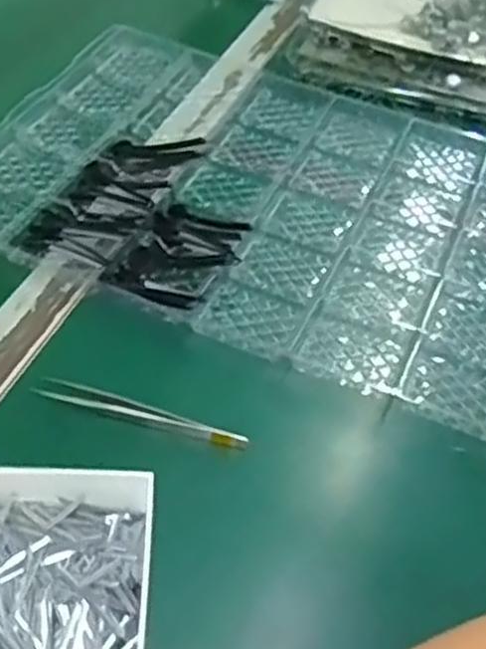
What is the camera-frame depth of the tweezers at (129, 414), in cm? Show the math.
Opposite edges: (41, 385), (247, 445)
Actual span across the view ~ 12.6 cm
Span in the image = sqrt((247 - 41)**2 + (445 - 385)**2) = 215 px
Focal length ~ 740 px
Distance = focal length * actual span / span in the image = 740 * 12.6 / 215 = 43.4 cm
